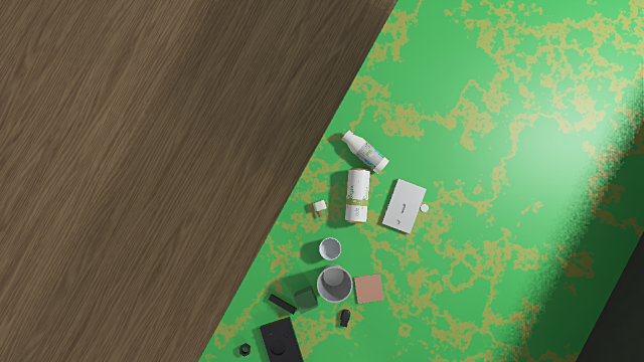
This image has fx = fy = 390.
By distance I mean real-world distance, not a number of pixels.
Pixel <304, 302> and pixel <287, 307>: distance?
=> 5.9 cm
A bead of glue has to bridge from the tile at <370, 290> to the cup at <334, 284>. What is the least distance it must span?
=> 2.3 cm
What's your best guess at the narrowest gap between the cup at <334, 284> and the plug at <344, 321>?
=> 5.8 cm
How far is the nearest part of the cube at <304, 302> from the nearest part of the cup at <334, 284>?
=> 2.7 cm
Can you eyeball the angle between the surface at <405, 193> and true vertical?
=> 90 degrees
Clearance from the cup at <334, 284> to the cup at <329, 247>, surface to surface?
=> 1.3 cm
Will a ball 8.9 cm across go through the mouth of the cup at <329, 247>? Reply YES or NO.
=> NO
